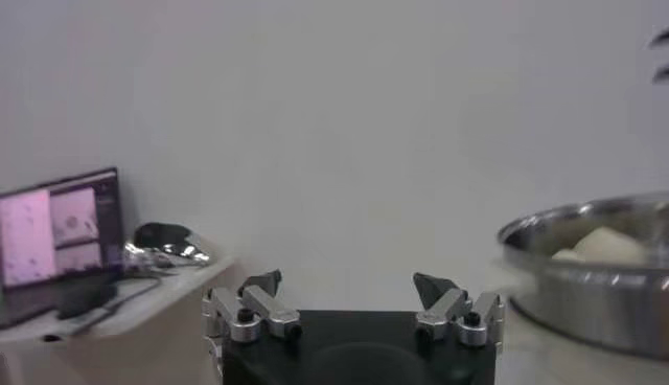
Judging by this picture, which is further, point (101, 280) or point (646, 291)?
point (101, 280)

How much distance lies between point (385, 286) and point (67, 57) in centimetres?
98.4

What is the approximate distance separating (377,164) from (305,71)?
260 mm

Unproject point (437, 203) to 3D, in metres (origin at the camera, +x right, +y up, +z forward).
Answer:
(0.212, -0.011, 0.711)

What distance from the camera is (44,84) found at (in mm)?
903

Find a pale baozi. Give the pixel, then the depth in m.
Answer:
[607,245], 0.421 m

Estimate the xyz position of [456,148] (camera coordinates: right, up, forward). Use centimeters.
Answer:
(24.7, 10.1, 69.9)

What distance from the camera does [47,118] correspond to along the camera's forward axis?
2.981 feet

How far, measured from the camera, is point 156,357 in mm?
875

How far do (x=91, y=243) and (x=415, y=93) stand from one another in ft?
2.770

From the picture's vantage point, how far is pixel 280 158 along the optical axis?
0.778 meters

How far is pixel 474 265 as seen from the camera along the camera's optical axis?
27.52 inches

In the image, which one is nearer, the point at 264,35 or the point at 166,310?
the point at 264,35

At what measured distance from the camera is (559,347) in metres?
0.309

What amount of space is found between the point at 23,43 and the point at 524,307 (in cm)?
126.3

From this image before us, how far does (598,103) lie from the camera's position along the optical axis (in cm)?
64.1

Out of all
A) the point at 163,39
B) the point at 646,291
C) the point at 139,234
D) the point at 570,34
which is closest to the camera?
the point at 646,291

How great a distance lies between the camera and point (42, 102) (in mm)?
908
